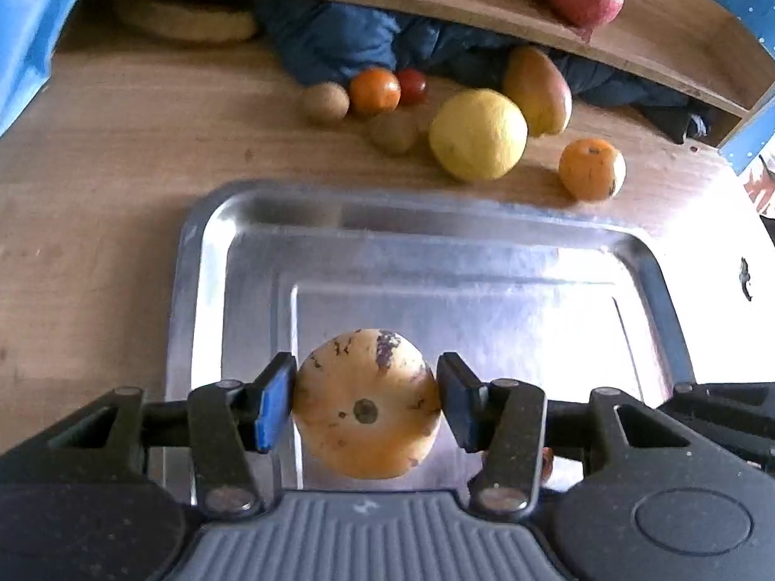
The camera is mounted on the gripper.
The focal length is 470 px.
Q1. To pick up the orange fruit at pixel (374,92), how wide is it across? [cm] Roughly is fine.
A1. Maybe 3 centimeters.

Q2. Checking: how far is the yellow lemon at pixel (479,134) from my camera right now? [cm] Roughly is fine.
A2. I'd estimate 25 centimeters.

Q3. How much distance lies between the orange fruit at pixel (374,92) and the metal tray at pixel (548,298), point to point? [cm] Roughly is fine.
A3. About 16 centimeters apart.

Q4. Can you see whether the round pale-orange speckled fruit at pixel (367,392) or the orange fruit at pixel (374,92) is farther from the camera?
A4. the orange fruit

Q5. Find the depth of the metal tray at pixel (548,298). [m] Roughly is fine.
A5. Roughly 0.26 meters from the viewpoint.

